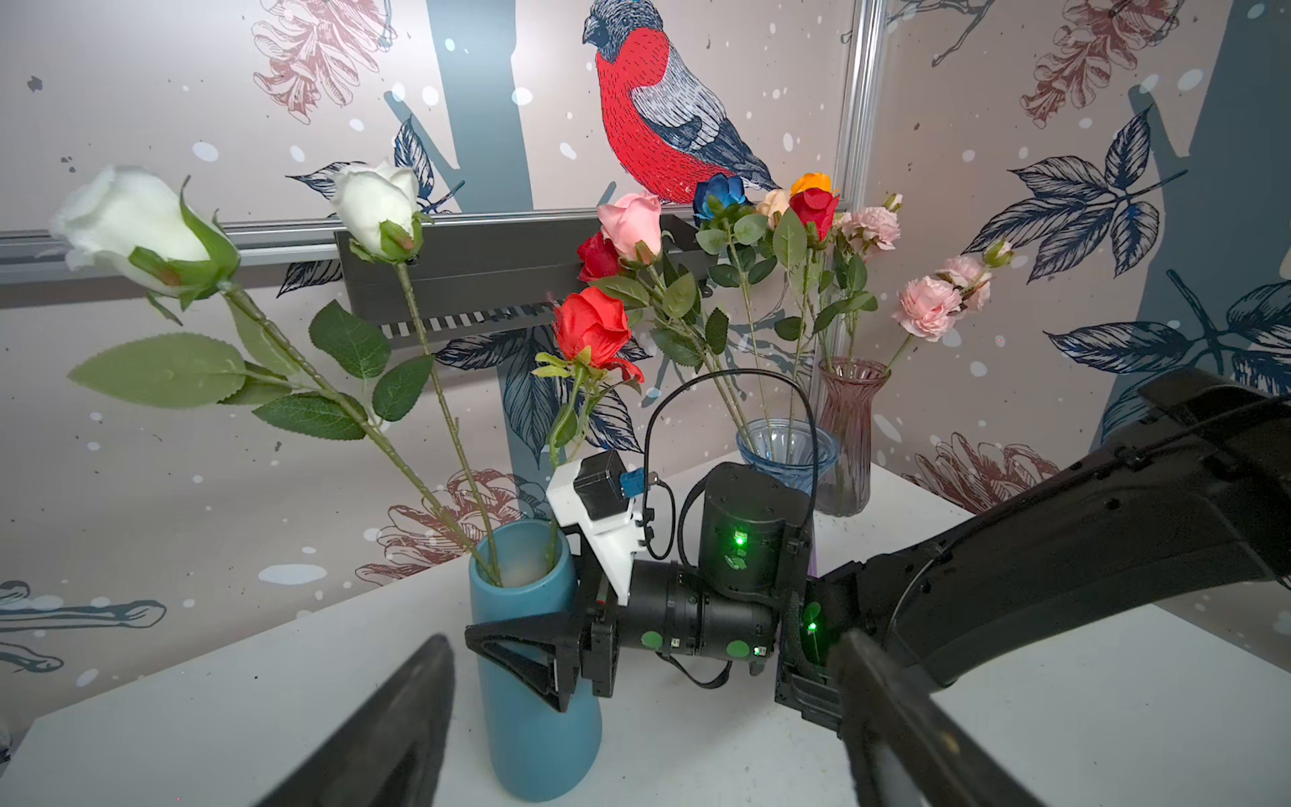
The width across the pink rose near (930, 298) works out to 68 mm.
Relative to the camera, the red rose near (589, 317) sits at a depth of 380 mm.
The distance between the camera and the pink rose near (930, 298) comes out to 545 mm.
